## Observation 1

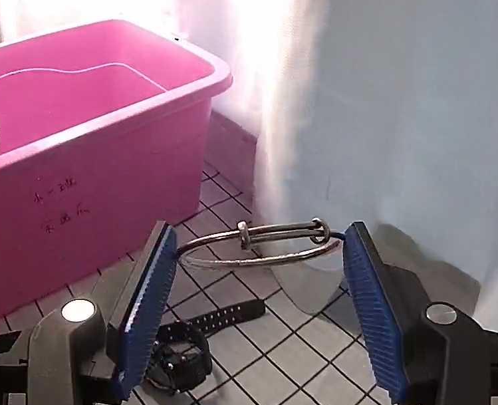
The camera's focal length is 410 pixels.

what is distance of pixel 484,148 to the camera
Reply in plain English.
Maybe 27.8 cm.
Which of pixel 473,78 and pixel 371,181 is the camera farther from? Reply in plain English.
Pixel 371,181 is deeper.
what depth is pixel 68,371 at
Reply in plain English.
Around 6.6 cm.
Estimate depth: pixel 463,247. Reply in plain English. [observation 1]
It's 32.4 cm away.
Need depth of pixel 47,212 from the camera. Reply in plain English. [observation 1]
I'd say 31.8 cm.
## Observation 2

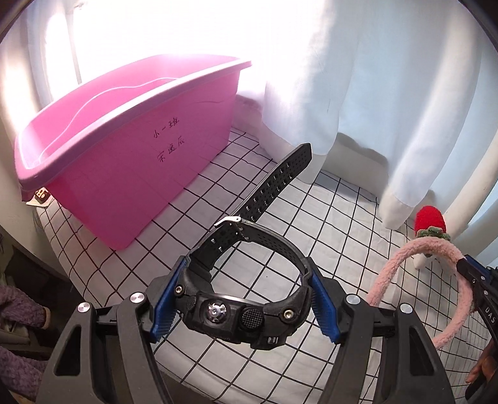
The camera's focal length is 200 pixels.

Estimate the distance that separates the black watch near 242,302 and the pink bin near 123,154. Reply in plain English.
They're about 17.4 cm apart.
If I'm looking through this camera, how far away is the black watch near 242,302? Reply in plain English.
Roughly 6.6 cm from the viewpoint.
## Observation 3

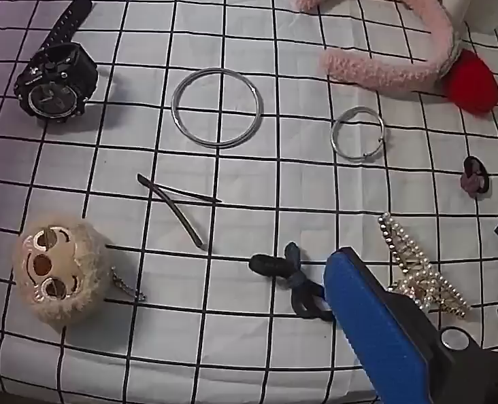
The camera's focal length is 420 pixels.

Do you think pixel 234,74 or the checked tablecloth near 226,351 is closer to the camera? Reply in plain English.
The checked tablecloth near 226,351 is the nearer one.
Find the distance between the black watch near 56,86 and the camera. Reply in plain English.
Close to 27.7 cm.
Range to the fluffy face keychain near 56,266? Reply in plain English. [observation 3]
Maybe 24.1 cm.
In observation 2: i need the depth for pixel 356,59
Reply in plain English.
Approximately 22.2 cm.
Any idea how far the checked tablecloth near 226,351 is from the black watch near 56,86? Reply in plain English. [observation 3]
The distance is about 23.0 cm.
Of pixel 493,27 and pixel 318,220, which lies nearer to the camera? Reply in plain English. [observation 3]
Pixel 318,220 is the nearer one.
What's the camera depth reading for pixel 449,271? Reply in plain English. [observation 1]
It's about 34.5 cm away.
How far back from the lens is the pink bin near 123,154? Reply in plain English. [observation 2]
It's 16.0 cm away.
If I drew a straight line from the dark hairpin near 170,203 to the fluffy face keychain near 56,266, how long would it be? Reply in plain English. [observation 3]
approx 9.7 cm
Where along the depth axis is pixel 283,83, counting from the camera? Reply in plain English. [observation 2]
I'd estimate 26.1 cm.
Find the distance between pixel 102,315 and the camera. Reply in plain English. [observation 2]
That's 5.8 cm.
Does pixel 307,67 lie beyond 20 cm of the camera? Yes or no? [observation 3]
Yes.
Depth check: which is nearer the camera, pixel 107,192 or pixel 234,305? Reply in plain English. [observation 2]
Pixel 234,305.
